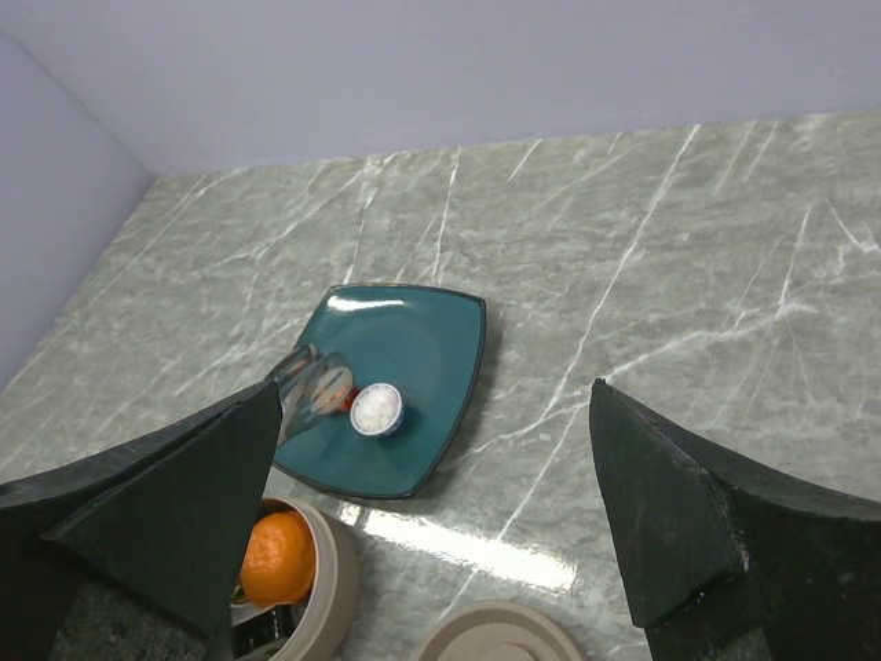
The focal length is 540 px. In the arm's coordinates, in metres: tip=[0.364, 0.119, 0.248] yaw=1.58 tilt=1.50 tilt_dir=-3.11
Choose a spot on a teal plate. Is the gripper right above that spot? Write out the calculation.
Teal plate: at (405, 336)
Going straight down, the gripper lands at: (592, 568)
Gap right in the picture ≈ -0.127 m
Gap up in the picture ≈ 0.191 m
Picture right, in the arm's axes = (cos(yaw), sin(yaw)) = (cos(1.58), sin(1.58)) = (-0.009, 1.000)
Picture up, in the arm's axes = (-sin(yaw), cos(yaw)) = (-1.000, -0.009)
Move = gap right × picture right + gap up × picture up = -0.127 × (-0.009, 1.000) + 0.191 × (-1.000, -0.009) = (-0.190, -0.129) m
Goal = tip + move = (0.364, 0.119) + (-0.190, -0.129) = (0.174, -0.010) m
Length of the move = √((-0.190)² + (-0.129)²) = 0.230 m
Lined up (within 0.02 m)? 0.230 ≥ 0.02, so no
